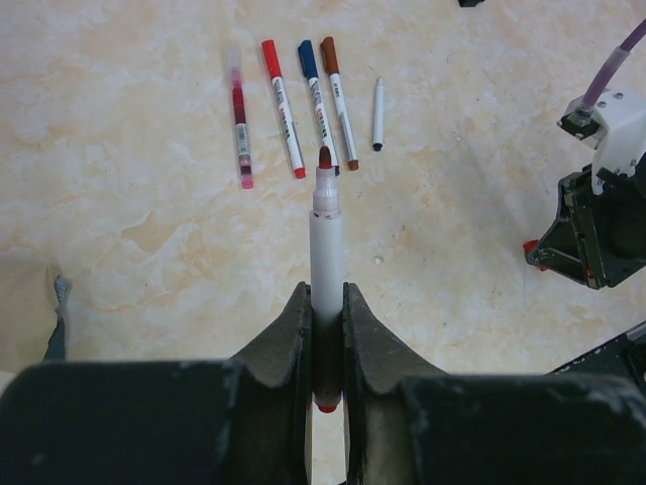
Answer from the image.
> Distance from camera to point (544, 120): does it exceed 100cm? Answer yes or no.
No
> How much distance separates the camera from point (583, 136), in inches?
Looks like 12.1in.
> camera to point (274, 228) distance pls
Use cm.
Estimated at 35.0cm.
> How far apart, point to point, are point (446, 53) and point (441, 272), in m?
The distance is about 0.257m.
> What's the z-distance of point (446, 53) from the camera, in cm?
Point (446, 53) sits about 45.2cm away.
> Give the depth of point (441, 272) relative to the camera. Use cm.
That's 39.0cm.
